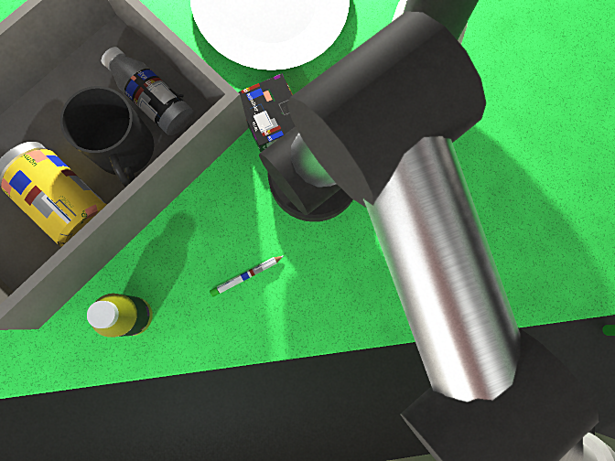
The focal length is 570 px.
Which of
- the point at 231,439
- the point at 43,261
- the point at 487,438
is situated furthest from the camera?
the point at 231,439

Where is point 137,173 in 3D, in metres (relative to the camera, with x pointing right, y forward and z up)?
(-0.229, 0.790, 0.077)

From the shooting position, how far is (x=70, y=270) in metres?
0.69

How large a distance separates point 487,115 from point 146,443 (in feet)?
3.62

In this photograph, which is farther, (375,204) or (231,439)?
(231,439)

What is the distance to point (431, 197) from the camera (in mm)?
370

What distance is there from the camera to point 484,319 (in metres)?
0.37

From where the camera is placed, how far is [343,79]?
1.201ft

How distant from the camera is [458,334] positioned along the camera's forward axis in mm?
374

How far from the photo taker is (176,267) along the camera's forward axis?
2.535 feet

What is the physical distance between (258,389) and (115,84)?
2.837 ft

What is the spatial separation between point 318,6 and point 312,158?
0.40m

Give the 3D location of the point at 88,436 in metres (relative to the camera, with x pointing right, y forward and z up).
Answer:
(-0.521, 1.399, -0.492)

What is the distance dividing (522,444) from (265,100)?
56.2 cm

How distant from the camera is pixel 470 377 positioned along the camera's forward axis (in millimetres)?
375

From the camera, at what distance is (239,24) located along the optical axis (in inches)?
32.51

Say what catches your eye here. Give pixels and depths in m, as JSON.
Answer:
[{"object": "pencil", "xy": [244, 275], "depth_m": 0.763}, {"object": "box", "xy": [267, 110], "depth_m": 0.781}, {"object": "bottle", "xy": [148, 91], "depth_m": 0.755}]

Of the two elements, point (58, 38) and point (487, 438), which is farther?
point (58, 38)
